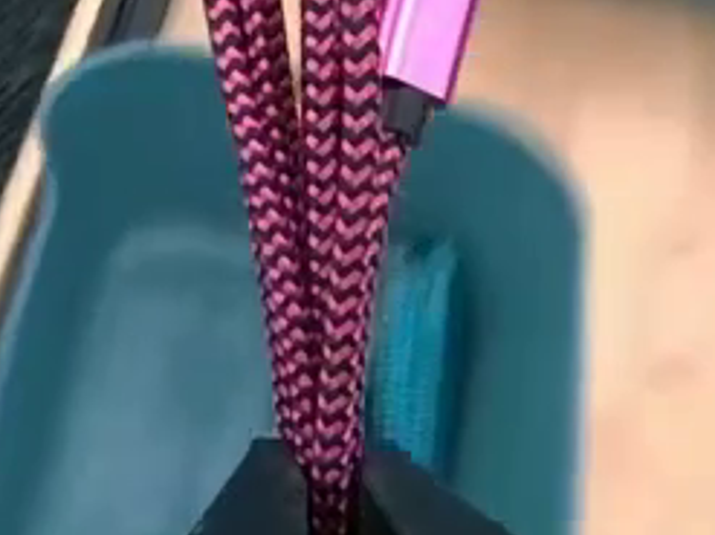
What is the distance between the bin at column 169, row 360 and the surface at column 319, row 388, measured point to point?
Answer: 194 millimeters
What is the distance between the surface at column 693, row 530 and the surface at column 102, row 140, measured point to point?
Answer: 216 millimeters
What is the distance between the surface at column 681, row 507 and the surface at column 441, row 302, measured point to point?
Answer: 103 millimeters
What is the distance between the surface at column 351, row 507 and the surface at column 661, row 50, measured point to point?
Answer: 331 millimeters
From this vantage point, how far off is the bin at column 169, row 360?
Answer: 280 millimeters
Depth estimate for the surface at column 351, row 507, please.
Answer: 92 millimeters
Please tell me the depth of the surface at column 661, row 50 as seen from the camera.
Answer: 383 millimeters
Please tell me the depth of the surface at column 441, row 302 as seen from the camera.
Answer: 286 millimeters
